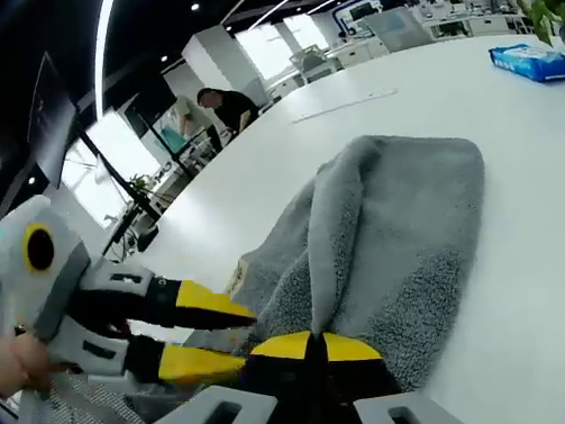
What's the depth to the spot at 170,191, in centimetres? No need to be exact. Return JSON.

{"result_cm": 202}

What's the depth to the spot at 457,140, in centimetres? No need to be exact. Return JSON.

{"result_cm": 15}

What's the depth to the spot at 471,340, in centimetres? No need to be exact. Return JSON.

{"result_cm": 7}

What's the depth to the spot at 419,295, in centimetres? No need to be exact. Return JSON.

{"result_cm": 10}

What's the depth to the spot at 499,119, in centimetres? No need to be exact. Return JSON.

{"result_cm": 16}

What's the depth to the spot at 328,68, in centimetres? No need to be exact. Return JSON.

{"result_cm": 246}

